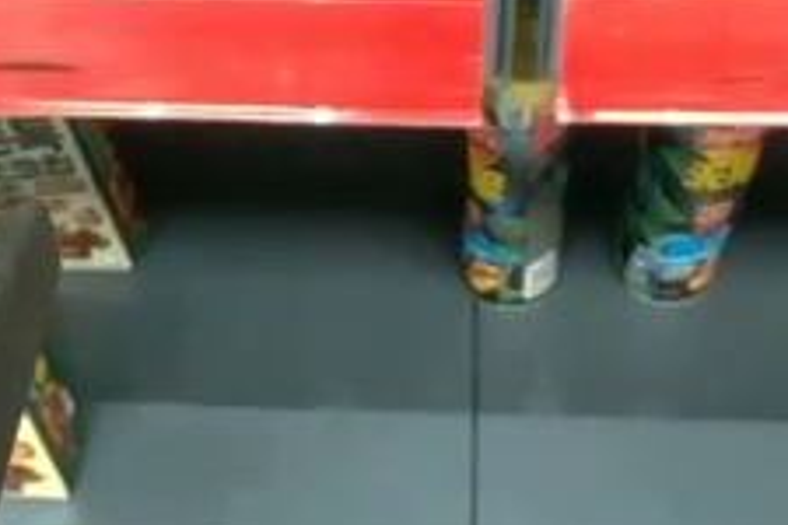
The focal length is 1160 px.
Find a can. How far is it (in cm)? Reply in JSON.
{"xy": [695, 162], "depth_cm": 66.7}
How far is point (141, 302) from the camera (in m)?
0.759
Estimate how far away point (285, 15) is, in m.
0.313
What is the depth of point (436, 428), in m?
0.704
